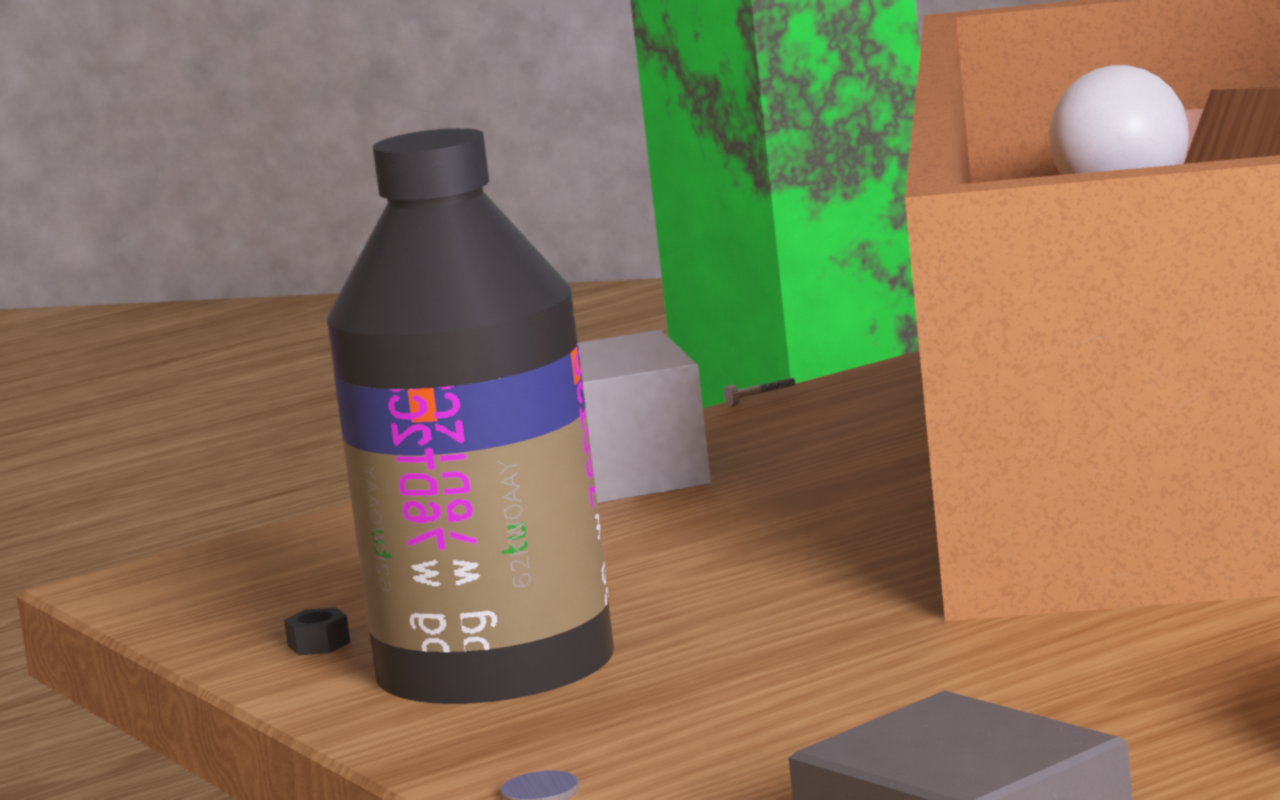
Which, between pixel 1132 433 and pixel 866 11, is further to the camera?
pixel 866 11

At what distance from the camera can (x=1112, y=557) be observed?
100.7 cm

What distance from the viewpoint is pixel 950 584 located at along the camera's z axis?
1.013 m

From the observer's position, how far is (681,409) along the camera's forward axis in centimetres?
116.5

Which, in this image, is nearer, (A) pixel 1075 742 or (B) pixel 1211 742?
(A) pixel 1075 742

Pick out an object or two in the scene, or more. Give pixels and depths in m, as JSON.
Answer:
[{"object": "bottle", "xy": [466, 441], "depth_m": 0.975}, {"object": "ball", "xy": [1117, 123], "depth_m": 1.114}]

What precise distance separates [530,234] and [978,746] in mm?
3993

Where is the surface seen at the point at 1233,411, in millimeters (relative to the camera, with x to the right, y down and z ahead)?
(160, 3, 993)

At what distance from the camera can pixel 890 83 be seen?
2.480m

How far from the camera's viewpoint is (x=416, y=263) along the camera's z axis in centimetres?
97.5

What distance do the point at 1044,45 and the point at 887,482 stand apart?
0.634 ft

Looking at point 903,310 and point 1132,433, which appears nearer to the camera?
point 1132,433

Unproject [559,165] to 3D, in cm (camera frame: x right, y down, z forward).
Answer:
(-10.5, -30.5, 478.1)

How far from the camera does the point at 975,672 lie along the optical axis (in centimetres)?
97.3

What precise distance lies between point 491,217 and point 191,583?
205 mm

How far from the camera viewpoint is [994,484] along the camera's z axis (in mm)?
1005

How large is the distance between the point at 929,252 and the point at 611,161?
3.782 meters

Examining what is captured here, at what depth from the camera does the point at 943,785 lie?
0.821m
